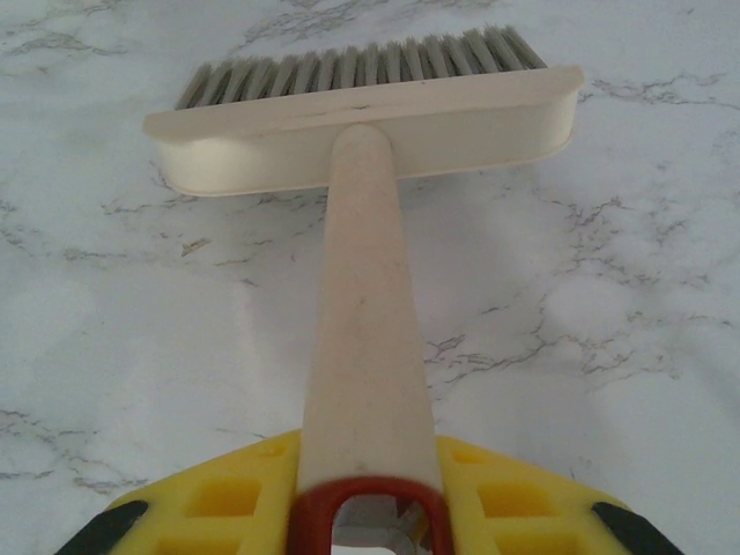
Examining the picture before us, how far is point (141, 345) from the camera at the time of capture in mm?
205

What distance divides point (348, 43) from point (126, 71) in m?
0.128

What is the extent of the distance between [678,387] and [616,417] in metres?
0.033

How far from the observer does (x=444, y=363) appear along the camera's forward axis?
20.6 centimetres

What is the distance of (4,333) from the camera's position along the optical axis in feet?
0.674

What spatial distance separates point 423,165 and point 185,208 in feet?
0.425

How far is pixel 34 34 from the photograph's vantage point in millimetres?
264

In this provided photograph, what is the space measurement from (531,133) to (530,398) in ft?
0.373

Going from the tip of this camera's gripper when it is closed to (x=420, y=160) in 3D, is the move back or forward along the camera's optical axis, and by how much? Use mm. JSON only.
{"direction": "forward", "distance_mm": 69}

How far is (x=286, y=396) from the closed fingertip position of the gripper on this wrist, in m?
0.113

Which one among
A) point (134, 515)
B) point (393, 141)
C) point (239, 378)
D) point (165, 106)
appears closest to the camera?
point (134, 515)

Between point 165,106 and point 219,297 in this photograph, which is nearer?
point 219,297

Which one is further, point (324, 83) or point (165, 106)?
point (165, 106)

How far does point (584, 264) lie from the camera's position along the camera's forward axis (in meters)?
0.224

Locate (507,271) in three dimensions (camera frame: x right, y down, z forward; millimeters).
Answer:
(67, -5, 222)

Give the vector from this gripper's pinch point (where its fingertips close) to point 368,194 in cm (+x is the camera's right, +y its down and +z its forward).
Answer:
(-0.1, -5.9, 2.8)

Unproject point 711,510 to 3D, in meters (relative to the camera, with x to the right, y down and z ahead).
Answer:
(0.142, 0.095, 0.188)

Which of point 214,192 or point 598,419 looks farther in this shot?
point 598,419

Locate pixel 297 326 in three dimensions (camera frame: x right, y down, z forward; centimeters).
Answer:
(-3.3, 2.1, 21.0)

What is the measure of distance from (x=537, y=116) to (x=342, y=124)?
0.213 feet

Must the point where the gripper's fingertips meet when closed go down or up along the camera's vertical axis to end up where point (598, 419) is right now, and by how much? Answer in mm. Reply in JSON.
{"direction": "down", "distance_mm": 25}

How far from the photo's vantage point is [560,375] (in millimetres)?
205

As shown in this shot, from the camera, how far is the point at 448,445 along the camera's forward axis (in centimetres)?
8.4

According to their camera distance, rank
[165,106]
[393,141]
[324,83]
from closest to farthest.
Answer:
1. [393,141]
2. [324,83]
3. [165,106]

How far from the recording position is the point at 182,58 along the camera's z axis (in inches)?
10.26

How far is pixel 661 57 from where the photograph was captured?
0.886ft

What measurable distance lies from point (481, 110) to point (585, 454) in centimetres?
14.9
